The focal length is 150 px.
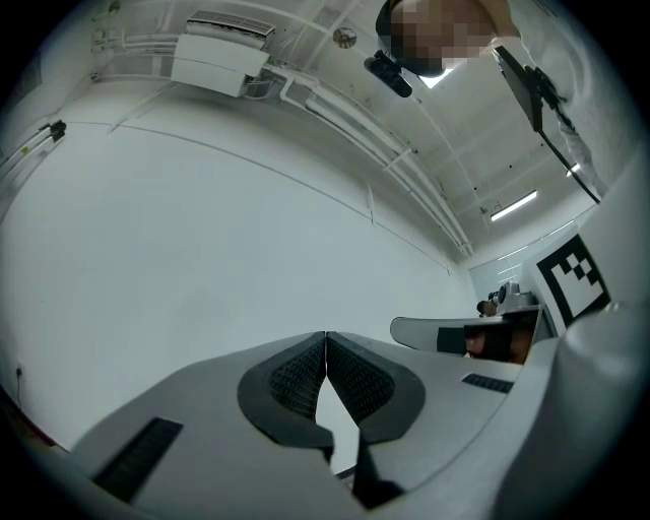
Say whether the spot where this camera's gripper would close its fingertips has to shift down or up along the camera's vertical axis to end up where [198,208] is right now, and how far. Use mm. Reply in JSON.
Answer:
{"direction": "up", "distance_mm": 300}

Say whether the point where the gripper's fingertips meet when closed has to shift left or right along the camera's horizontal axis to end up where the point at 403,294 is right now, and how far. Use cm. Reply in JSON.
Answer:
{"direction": "right", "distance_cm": 73.5}

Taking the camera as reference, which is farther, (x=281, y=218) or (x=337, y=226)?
(x=337, y=226)

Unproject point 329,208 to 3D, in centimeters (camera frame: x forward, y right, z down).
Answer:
(114.1, 4.7, -38.9)

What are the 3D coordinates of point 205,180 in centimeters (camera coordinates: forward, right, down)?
(66.5, -64.7, -43.5)

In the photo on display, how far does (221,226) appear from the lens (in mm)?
648

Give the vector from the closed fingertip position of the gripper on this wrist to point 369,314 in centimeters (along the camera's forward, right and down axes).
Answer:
(86.7, 30.0, 31.8)

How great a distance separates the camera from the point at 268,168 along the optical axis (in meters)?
0.950

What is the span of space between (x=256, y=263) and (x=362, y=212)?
42.03 inches

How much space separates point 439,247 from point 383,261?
2.246 m

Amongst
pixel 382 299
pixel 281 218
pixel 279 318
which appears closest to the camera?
pixel 279 318

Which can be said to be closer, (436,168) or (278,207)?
(278,207)

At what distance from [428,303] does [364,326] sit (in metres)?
1.157

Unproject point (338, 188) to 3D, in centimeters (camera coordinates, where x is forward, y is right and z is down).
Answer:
(133.2, 14.0, -65.5)

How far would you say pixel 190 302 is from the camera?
47.5cm

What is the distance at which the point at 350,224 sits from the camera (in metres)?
1.213

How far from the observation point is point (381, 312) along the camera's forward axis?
1048 millimetres

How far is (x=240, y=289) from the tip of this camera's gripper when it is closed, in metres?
0.621

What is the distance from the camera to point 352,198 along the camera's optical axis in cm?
140.9

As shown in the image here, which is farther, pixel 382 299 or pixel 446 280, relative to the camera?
pixel 446 280

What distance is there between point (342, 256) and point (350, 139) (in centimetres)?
114.0

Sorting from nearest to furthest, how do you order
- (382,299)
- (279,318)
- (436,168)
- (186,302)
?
(186,302) < (279,318) < (382,299) < (436,168)

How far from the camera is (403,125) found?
168.7cm

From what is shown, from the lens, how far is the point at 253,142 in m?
0.964

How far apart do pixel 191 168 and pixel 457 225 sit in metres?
3.490

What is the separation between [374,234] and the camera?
1369mm

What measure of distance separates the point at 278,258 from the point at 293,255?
8.5cm
